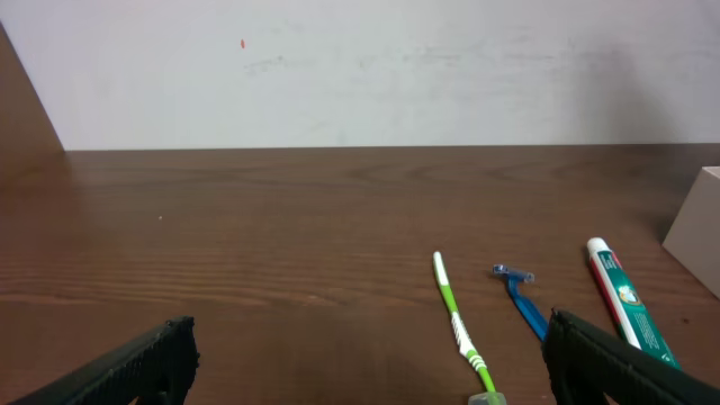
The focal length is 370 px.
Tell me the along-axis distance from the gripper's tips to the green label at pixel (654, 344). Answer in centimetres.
12.1 centimetres forward.
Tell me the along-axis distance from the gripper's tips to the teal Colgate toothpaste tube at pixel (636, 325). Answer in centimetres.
13.6 centimetres forward.
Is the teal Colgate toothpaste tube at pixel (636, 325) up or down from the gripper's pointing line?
In the gripper's frame, the vertical direction toward the teal Colgate toothpaste tube at pixel (636, 325) is down.
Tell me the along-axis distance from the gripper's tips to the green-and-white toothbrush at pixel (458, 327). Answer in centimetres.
14.4 centimetres forward.
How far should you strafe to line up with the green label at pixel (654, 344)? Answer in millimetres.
My estimate is 213 millimetres to the right.
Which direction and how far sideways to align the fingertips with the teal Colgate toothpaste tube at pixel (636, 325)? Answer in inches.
Roughly 8.2 inches to the right for the teal Colgate toothpaste tube at pixel (636, 325).
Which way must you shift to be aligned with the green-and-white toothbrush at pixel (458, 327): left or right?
Right!
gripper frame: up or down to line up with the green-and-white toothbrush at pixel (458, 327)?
In the gripper's frame, the vertical direction toward the green-and-white toothbrush at pixel (458, 327) is down.
